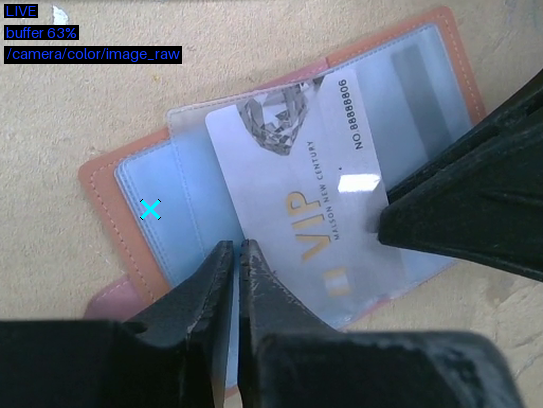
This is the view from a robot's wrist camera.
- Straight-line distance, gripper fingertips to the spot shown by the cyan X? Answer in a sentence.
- It's 0.035 m.
